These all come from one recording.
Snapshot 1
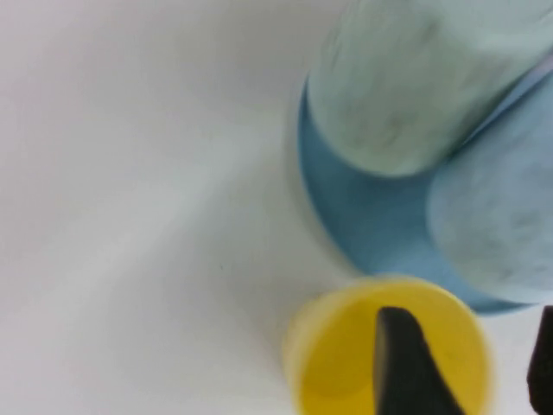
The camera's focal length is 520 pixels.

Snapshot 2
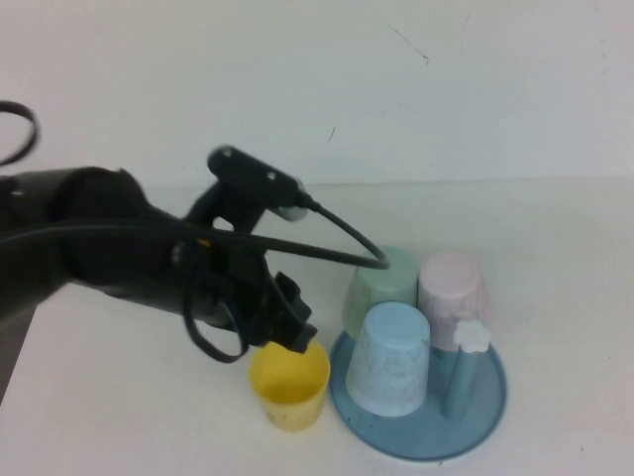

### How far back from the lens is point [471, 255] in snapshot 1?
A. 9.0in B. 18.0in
A. 9.0in

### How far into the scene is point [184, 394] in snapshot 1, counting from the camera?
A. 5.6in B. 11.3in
B. 11.3in

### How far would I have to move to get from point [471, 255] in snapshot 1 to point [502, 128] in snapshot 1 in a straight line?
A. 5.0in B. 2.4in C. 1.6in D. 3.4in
B. 2.4in

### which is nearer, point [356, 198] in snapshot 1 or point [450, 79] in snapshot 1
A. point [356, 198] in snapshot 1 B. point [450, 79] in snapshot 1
B. point [450, 79] in snapshot 1

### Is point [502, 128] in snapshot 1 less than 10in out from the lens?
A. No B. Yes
B. Yes

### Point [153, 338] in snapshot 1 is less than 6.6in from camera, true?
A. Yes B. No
B. No

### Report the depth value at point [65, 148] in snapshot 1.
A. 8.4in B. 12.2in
B. 12.2in

